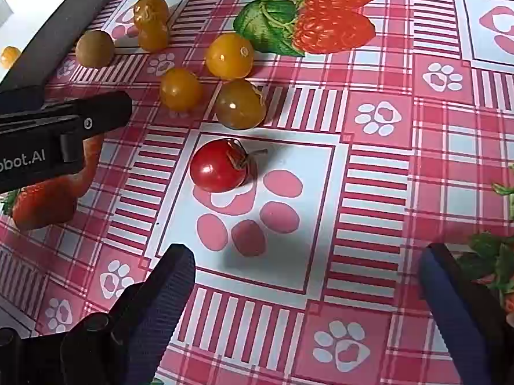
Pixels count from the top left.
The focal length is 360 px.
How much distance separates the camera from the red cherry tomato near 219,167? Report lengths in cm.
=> Approx. 13 centimetres
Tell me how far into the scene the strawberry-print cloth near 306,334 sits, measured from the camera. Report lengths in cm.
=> Approx. 11 centimetres
